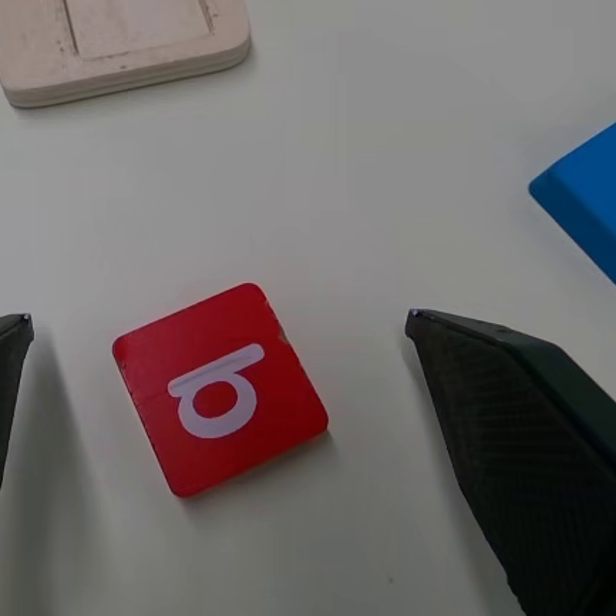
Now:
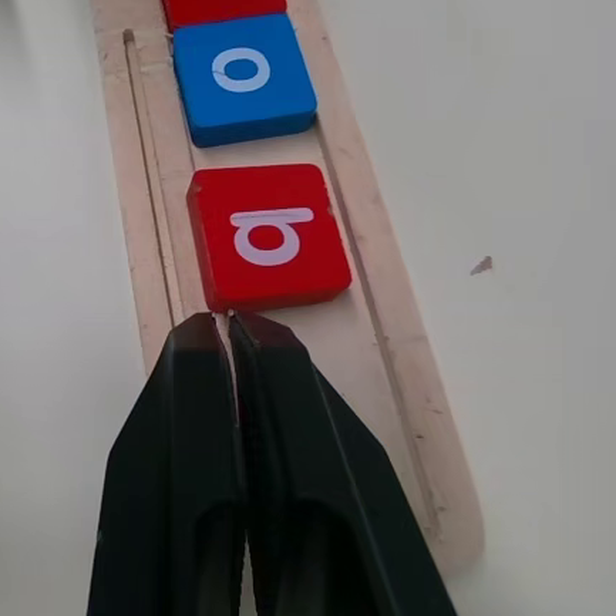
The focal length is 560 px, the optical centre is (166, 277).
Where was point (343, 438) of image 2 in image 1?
on the gripper
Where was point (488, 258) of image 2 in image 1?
out of view
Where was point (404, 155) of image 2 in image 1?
out of view
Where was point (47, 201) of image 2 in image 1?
out of view
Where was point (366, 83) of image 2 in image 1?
out of view
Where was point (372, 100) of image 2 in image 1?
out of view
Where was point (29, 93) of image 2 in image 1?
out of view
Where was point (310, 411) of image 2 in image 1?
on the gripper
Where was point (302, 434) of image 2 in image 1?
on the gripper
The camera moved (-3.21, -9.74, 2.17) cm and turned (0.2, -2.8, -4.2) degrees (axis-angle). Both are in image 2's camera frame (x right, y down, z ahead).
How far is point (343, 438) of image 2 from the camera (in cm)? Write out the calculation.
Same point in image 1: it moves with the camera, so can't triangulate
Depth: about 6.7 cm
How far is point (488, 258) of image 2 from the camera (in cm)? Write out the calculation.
Same point in image 1: out of view, so can't triangulate
Depth: about 12.9 cm
